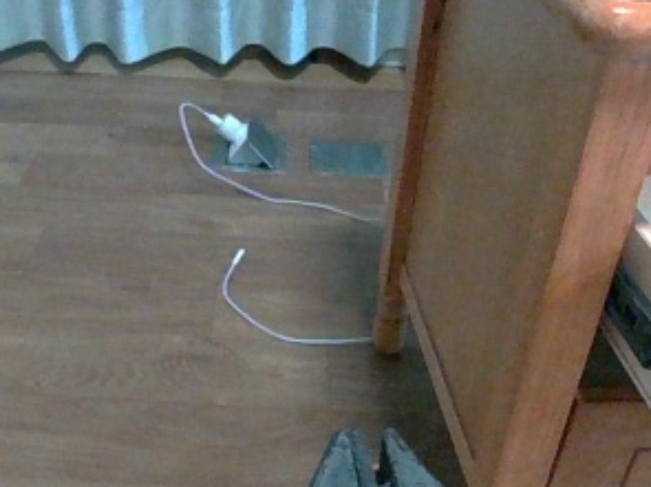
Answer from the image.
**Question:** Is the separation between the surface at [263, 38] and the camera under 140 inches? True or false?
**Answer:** True

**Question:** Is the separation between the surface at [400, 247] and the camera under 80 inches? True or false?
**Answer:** True

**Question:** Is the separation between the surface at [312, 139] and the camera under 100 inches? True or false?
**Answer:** True

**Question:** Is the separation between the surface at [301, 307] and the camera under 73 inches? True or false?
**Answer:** True

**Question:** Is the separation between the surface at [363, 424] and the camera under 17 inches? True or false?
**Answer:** False

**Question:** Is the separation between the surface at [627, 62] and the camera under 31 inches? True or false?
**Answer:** True

